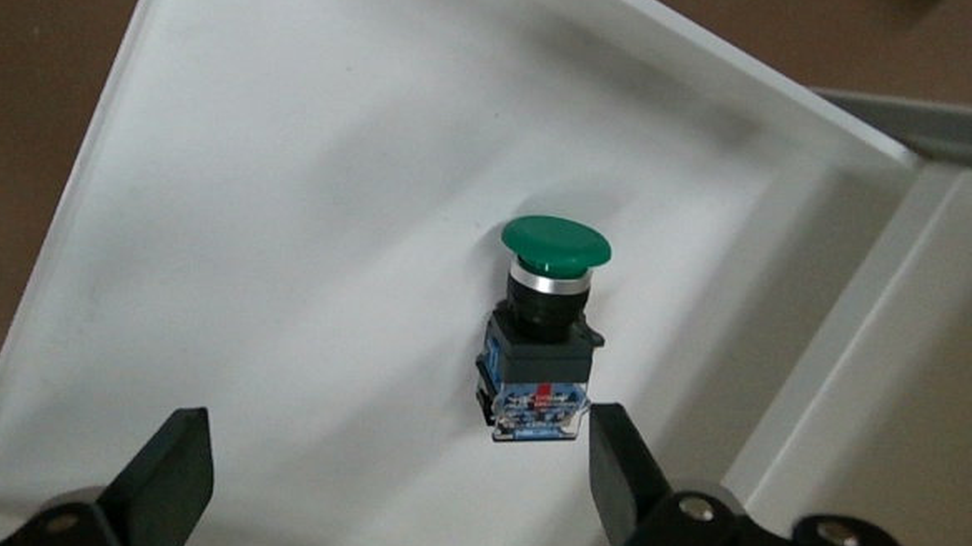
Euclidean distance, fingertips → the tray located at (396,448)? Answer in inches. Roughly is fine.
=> 4
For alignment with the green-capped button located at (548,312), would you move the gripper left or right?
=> right
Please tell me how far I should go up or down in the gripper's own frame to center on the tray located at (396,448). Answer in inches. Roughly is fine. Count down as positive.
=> 2
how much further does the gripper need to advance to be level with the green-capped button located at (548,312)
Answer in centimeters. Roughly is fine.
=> 6
